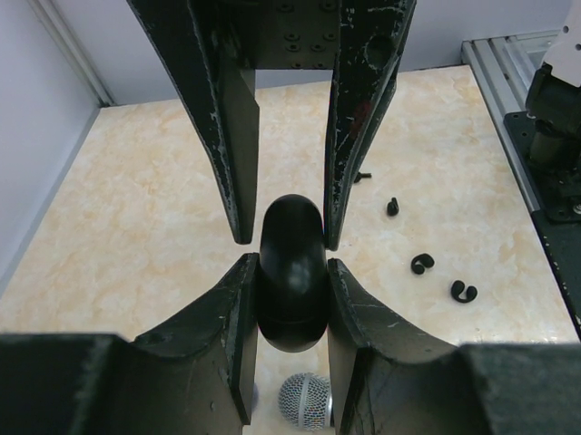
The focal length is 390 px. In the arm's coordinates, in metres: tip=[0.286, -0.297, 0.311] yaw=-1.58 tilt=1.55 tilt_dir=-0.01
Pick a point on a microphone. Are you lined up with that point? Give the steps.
Microphone: at (305, 399)
Where the gripper would land if lowered vertically: (291, 268)
Error right in the picture ≈ -0.041 m (measured parallel to the ground, though from here the point appears right of the landing spot)
Error up in the picture ≈ 0.016 m (measured parallel to the ground, though from here the point appears below the landing spot)
Picture right, in the arm's axes = (cos(yaw), sin(yaw)) = (cos(-1.58), sin(-1.58)) = (-0.009, -1.000)
Picture up, in the arm's axes = (-sin(yaw), cos(yaw)) = (1.000, -0.009)
Move = error right × picture right + error up × picture up = -0.041 × (-0.009, -1.000) + 0.016 × (1.000, -0.009) = (0.016, 0.041) m
Goal = tip + move = (0.286, -0.297) + (0.016, 0.041) = (0.302, -0.256) m
Distance to move = √(0.016² + 0.041²) = 0.044 m
Lined up (within 0.02 m)? 0.044 ≥ 0.02, so no
